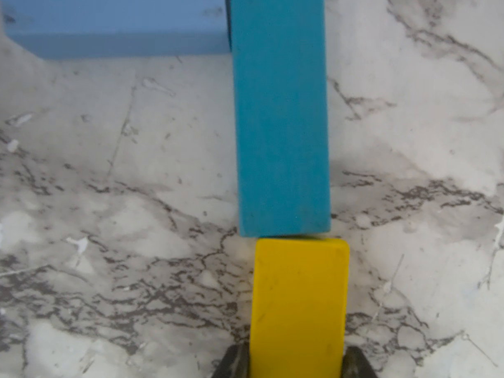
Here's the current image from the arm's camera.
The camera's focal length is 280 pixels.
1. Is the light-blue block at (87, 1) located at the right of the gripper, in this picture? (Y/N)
N
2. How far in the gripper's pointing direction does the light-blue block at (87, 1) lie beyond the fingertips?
3.0cm
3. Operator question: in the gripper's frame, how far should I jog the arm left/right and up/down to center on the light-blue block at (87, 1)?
5.7cm left, then 9.9cm up
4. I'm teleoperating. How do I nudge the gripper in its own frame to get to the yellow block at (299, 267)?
0.2cm right, then 3.4cm up, then 0.2cm forward
